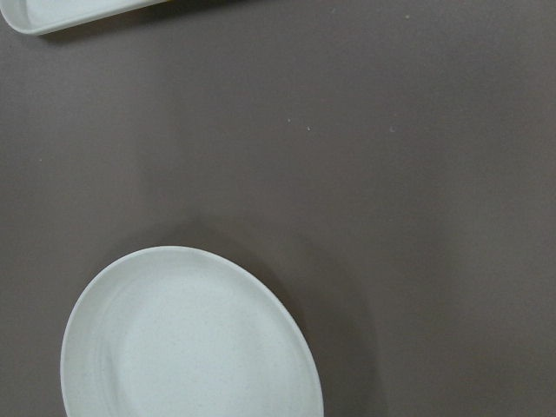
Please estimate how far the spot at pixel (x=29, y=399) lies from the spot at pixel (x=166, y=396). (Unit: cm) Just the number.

14.1

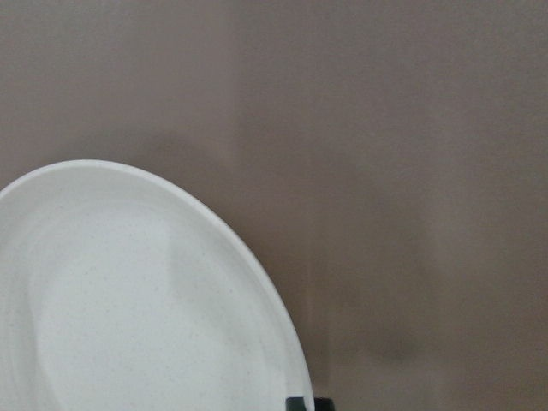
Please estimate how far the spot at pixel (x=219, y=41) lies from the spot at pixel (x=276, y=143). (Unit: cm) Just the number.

5.5

